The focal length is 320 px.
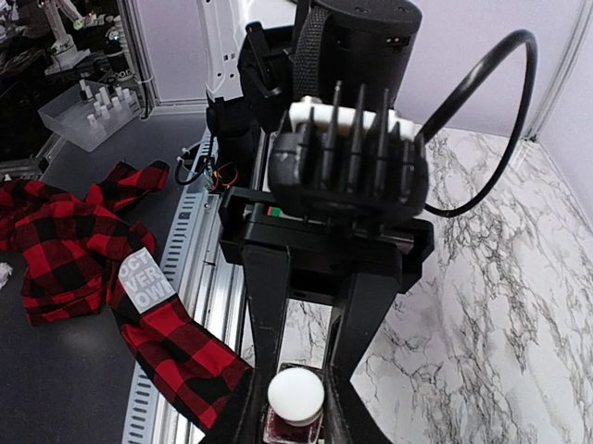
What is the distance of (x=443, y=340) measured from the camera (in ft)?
1.192

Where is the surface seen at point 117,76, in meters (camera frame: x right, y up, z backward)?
(-0.522, 0.436, -0.811)

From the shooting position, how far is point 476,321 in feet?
1.237

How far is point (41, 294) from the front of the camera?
0.356 metres

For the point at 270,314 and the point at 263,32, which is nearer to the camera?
the point at 270,314

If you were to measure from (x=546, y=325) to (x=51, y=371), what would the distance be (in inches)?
28.59

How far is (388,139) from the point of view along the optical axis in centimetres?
6.1

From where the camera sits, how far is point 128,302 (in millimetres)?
330

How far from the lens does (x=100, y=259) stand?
1.343 feet

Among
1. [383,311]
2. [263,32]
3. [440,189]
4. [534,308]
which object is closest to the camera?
[383,311]

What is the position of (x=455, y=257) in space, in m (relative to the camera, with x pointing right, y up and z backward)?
(0.256, -0.059, -0.443)

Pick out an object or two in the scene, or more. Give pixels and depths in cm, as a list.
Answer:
- slotted metal rail (185,277): 42.3 cm

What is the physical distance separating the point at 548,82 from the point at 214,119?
0.825m

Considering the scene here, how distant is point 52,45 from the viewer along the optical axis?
0.859 m

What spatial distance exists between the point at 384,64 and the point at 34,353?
1.741 ft

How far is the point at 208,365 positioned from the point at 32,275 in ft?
0.915

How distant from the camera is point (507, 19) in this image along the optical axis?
0.495m

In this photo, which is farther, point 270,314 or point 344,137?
point 270,314
